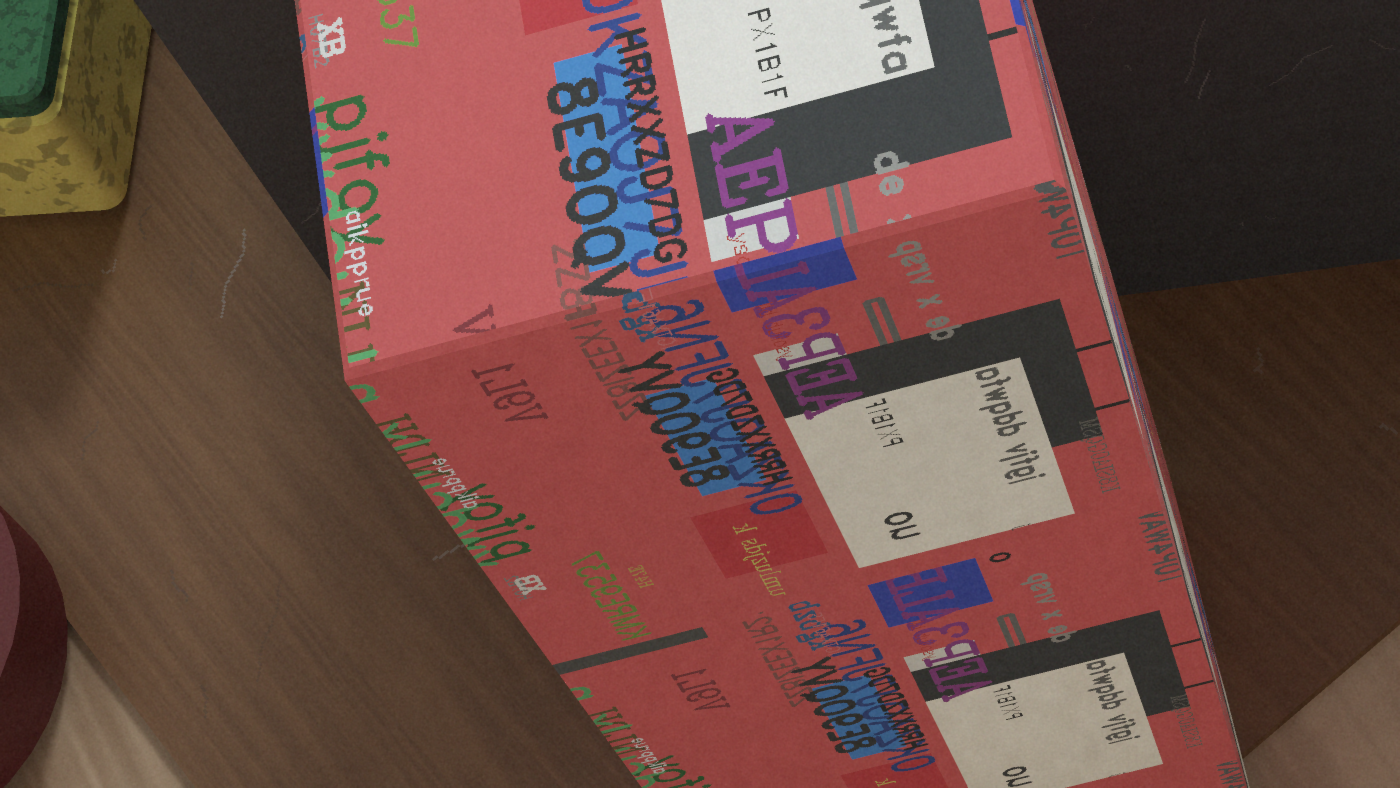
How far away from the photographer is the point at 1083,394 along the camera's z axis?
36.5cm

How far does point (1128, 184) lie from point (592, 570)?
0.543 ft

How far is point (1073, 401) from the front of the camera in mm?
366

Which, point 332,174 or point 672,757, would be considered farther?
point 672,757

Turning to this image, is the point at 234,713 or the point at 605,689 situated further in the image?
the point at 234,713

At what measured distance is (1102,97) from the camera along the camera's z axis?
1.641 feet

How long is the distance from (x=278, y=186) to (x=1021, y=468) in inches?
6.80

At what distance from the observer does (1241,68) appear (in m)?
0.49

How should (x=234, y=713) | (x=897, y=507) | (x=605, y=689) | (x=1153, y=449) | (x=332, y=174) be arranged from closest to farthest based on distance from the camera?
(x=332, y=174) < (x=897, y=507) < (x=605, y=689) < (x=1153, y=449) < (x=234, y=713)

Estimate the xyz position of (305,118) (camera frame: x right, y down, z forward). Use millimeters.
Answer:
(-55, -38, 500)

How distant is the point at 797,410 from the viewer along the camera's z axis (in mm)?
358

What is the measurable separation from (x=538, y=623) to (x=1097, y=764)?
3.74 inches

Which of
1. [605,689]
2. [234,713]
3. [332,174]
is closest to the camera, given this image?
[332,174]

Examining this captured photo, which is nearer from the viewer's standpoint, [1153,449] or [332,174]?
[332,174]

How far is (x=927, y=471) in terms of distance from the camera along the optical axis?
375mm

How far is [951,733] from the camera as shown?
1.435ft

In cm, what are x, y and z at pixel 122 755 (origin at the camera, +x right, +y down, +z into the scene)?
(-9.0, 5.6, 56.1)

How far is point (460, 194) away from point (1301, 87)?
190 mm

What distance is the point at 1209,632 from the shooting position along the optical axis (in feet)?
1.70

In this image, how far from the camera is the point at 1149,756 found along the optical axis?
1.491 ft

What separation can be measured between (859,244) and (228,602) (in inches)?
10.03

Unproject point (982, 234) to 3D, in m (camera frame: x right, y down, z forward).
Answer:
(0.026, -0.015, 0.334)

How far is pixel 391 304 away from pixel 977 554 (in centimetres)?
8.5
